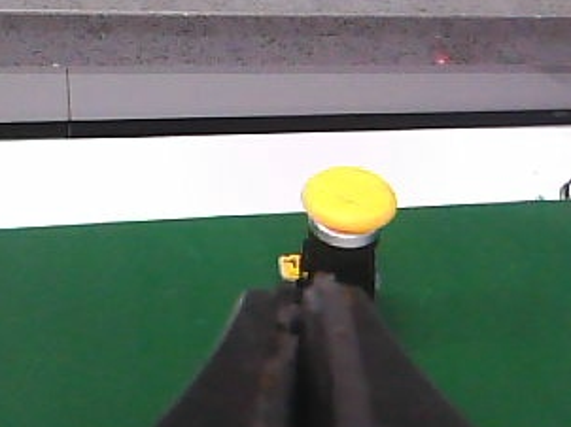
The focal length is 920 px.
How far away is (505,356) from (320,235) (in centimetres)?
9.6

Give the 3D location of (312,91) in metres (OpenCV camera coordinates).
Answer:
(0.019, -0.086, 0.648)

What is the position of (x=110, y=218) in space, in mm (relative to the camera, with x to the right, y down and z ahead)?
(-105, 3, 563)

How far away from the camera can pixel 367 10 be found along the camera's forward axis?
60.8 centimetres

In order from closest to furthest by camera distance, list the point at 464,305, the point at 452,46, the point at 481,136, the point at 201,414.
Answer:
the point at 201,414 → the point at 464,305 → the point at 452,46 → the point at 481,136

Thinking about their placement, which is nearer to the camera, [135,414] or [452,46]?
[135,414]

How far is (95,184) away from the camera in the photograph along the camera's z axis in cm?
58.8

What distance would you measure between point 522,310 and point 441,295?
0.04 meters

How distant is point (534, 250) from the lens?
46.2 cm

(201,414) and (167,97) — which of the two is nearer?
(201,414)

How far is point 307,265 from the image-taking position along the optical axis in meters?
0.42

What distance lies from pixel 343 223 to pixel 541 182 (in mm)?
301

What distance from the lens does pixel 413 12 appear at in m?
0.61

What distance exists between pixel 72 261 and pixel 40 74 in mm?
214

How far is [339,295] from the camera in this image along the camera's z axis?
114mm

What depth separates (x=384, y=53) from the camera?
625 millimetres

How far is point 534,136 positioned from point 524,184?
6.3 cm

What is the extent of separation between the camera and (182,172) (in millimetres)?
605

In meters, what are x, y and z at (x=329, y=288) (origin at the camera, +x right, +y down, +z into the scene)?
(0.006, 0.009, 0.116)

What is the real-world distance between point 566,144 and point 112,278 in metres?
0.38

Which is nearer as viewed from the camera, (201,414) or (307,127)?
(201,414)

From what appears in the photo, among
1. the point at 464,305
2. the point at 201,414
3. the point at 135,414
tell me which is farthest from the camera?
the point at 464,305

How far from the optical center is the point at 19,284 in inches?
16.39
